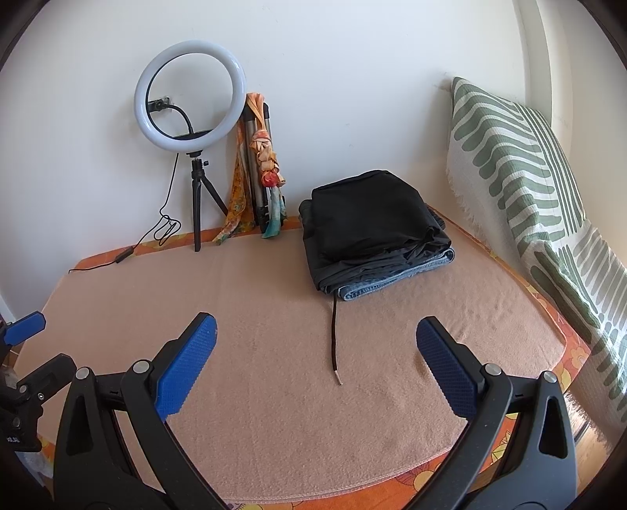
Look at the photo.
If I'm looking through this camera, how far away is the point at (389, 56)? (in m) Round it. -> In camera coordinates, the point at (389, 56) has a depth of 0.46 m.
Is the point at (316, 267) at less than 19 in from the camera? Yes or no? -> yes
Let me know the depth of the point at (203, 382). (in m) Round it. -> In this image, the depth of the point at (203, 382) is roughly 0.25 m.
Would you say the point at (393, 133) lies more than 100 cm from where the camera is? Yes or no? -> no
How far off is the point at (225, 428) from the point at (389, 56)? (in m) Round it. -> Taking depth into account, the point at (389, 56) and the point at (225, 428) are 0.80 m apart.
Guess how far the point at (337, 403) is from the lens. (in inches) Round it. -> Measured from the camera, the point at (337, 403) is 9 in away.
